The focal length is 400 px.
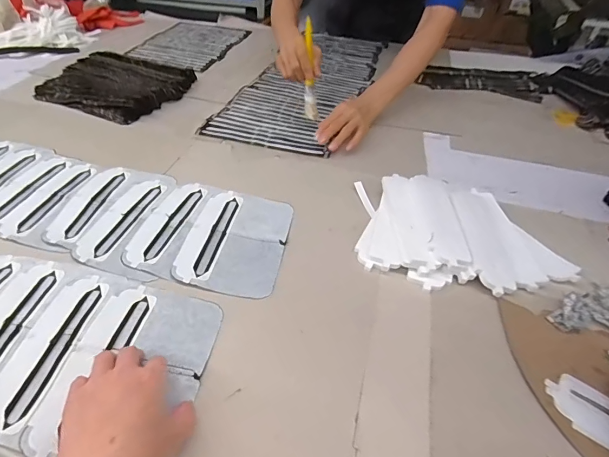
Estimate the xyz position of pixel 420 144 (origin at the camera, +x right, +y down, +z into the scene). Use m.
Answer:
(0.220, -0.164, 0.807)

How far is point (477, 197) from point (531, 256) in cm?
11.7

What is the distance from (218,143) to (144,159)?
14.0 cm

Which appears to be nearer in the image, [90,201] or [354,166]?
[90,201]

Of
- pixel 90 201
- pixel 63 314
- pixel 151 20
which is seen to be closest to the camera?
pixel 63 314

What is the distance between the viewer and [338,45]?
121.8 cm

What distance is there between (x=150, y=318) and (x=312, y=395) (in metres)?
0.188

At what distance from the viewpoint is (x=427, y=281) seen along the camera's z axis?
0.505m

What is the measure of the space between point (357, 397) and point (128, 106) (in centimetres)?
69.4

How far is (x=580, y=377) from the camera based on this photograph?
43.7 centimetres

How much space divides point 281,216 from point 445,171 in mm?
319

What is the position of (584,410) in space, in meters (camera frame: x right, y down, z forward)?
(0.254, 0.168, 0.408)

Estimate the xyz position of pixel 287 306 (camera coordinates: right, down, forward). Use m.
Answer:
(-0.022, 0.090, 0.462)

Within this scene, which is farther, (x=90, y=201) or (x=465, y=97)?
(x=465, y=97)

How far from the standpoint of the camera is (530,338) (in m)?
0.468

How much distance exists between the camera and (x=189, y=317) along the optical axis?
1.416 feet

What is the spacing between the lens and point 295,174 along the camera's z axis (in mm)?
677

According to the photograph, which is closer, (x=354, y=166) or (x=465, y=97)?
(x=354, y=166)

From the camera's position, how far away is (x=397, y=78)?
30.83 inches

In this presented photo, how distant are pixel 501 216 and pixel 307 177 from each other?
0.289 meters

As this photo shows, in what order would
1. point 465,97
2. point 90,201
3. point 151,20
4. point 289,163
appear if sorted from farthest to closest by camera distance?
point 151,20 → point 465,97 → point 289,163 → point 90,201

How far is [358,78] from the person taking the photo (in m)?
1.042

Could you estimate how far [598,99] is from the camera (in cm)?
92.9
